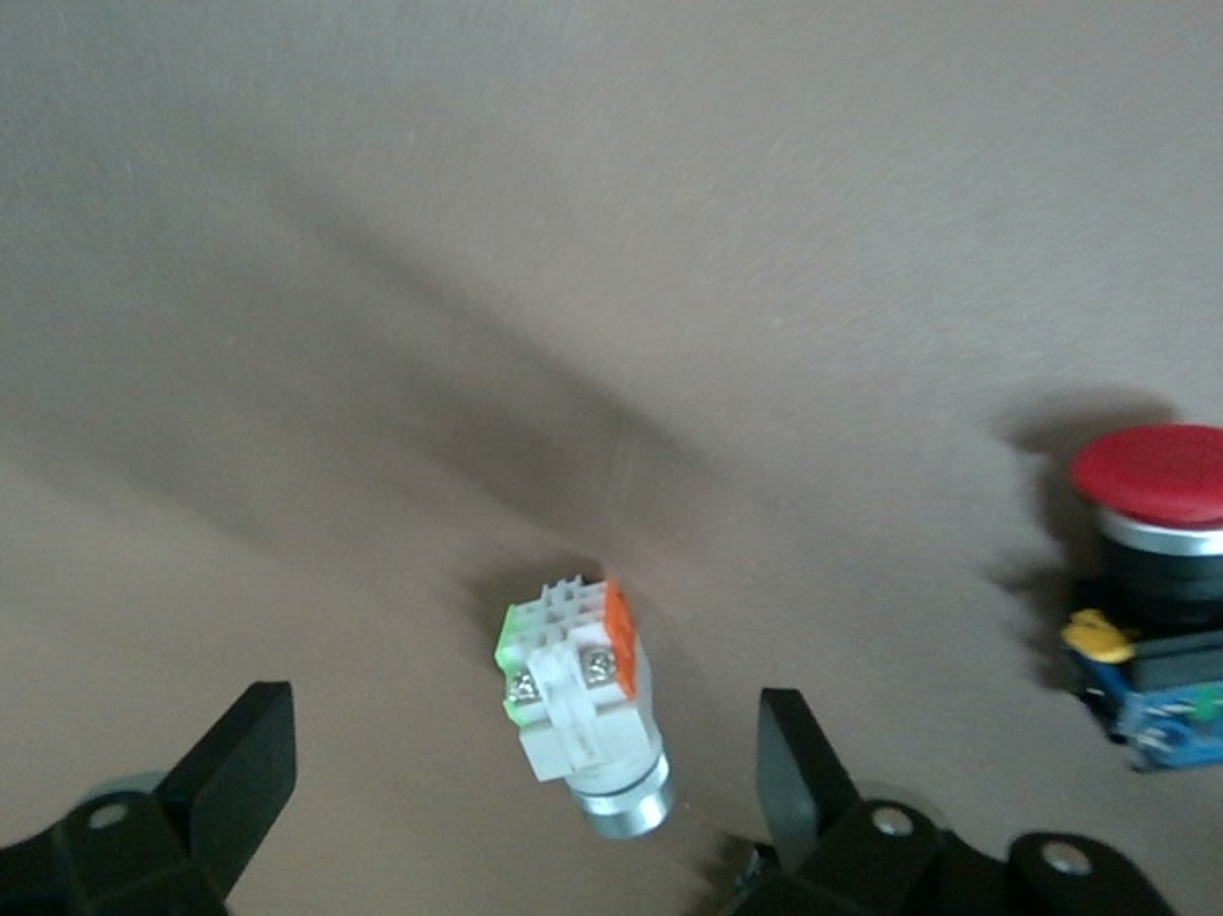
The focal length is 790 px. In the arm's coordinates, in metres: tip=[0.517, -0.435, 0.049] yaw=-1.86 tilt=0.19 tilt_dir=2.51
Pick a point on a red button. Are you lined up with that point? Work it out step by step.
Red button: pixel (1160, 560)
Spot straight below the gripper: (539, 678)
Offset right in the image ≈ 0.137 m
Offset up in the image ≈ 0.029 m
Image right, in the arm's axes = (cos(yaw), sin(yaw)) = (cos(-1.86), sin(-1.86)) = (-0.285, -0.958)
Image up, in the arm's axes = (-sin(yaw), cos(yaw)) = (0.958, -0.285)
Move = offset right · image right + offset up · image up = 0.137 · (-0.285, -0.958) + 0.029 · (0.958, -0.285) = (-0.011, -0.140) m
New position = tip + move = (0.517, -0.435) + (-0.011, -0.140) = (0.506, -0.575) m
Length of the move = √((-0.011)² + (-0.140)²) = 0.140 m
Lined up (within 0.02 m)? 0.140 ≥ 0.02, so no
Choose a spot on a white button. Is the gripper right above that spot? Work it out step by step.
White button: pixel (583, 703)
Spot straight below the gripper: (539, 678)
Offset right in the image ≈ 0.009 m
Offset up in the image ≈ -0.007 m
Image right, in the arm's axes = (cos(yaw), sin(yaw)) = (cos(-1.86), sin(-1.86)) = (-0.285, -0.958)
Image up, in the arm's axes = (-sin(yaw), cos(yaw)) = (0.958, -0.285)
Move = offset right · image right + offset up · image up = 0.009 · (-0.285, -0.958) + (-0.007) · (0.958, -0.285) = (-0.009, -0.007) m
New position = tip + move = (0.517, -0.435) + (-0.009, -0.007) = (0.508, -0.442) m
Length of the move = √((-0.009)² + (-0.007)²) = 0.011 m
Lined up (within 0.02 m)? 0.011 < 0.02, so yes
